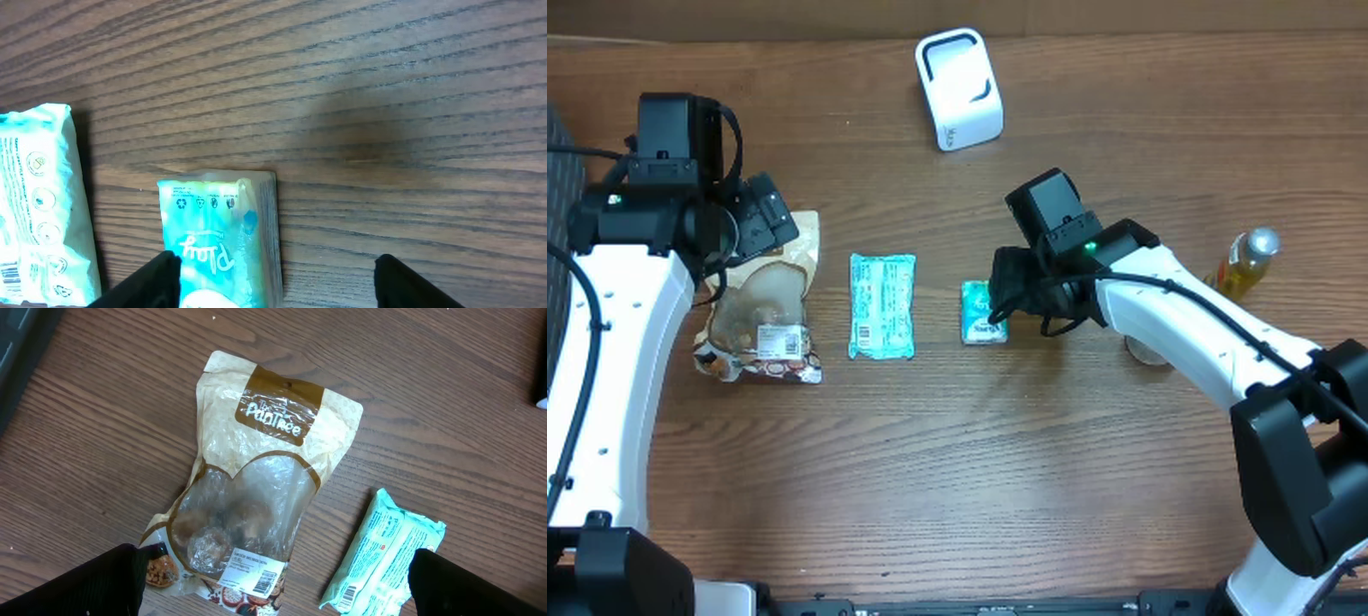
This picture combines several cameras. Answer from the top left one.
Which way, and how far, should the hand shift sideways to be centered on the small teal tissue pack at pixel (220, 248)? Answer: 2.7 cm to the left
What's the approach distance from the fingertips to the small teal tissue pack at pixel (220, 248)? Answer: 2.4 cm
